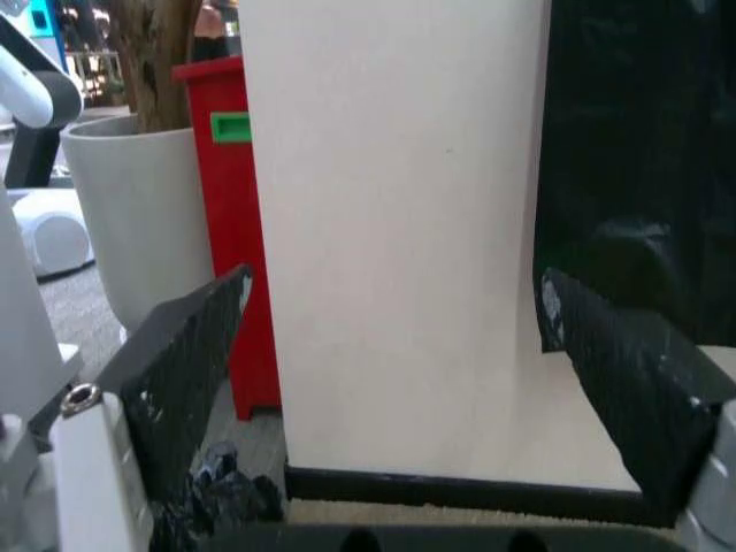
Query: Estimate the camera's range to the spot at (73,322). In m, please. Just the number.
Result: 1.212
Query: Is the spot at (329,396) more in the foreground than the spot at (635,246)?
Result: No.
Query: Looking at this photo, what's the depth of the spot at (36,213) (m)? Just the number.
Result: 1.397
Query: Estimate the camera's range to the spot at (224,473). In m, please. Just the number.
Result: 0.693
